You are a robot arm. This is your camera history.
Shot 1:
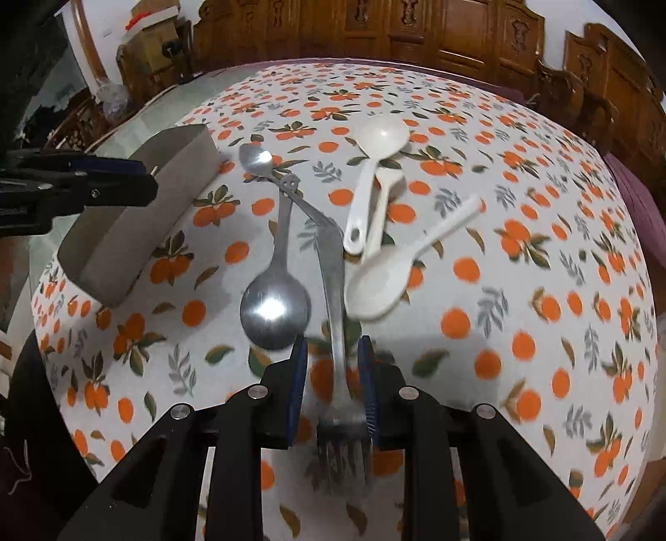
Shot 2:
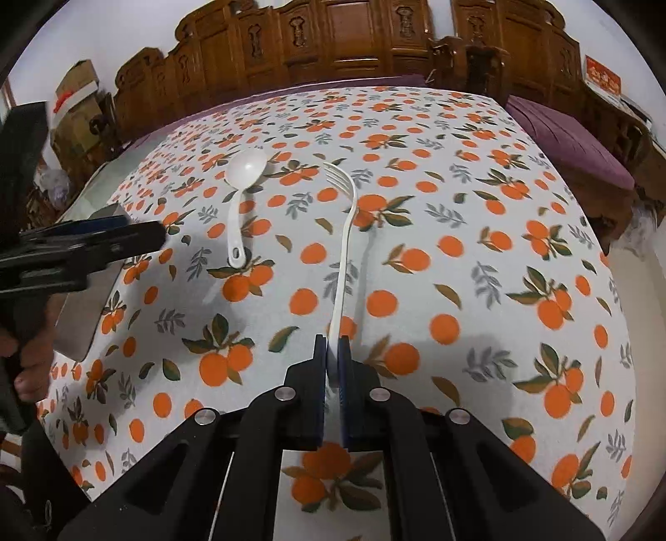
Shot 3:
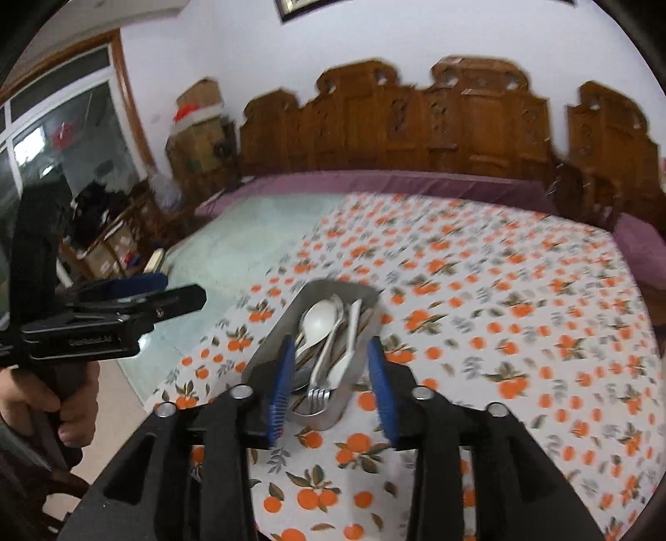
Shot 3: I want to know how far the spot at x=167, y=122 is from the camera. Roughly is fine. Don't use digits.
sixty-two inches
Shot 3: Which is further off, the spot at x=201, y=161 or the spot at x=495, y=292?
the spot at x=201, y=161
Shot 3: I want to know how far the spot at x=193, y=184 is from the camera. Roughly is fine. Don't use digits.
sixty-three inches
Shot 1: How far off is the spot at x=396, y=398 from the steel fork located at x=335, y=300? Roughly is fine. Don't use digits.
four inches
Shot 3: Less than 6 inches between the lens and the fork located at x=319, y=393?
no
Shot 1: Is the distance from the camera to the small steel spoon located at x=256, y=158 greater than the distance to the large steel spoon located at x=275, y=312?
yes
